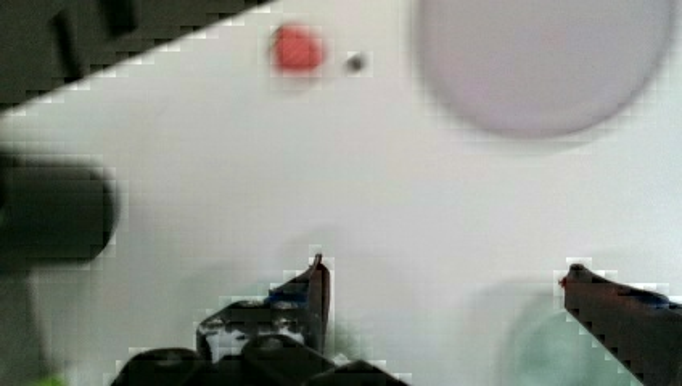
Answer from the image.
Input: The spot at pixel (x=628, y=354) and the spot at pixel (x=182, y=169): which one is nearer to the camera? Tell me briefly.
Output: The spot at pixel (x=628, y=354), I think.
Input: What distance separates the spot at pixel (x=274, y=312) from the camera? Report lengths in cm. Tell me briefly.
Output: Somewhere near 12 cm.
Input: Estimate depth: the spot at pixel (x=308, y=197). Report lengths in cm. Tell me briefly.
Output: 50 cm or so.
Input: Work out how far the spot at pixel (x=628, y=354) is from the spot at pixel (x=235, y=264). Report lengths in cm. Tell me briefly.
Output: About 41 cm, straight-line.
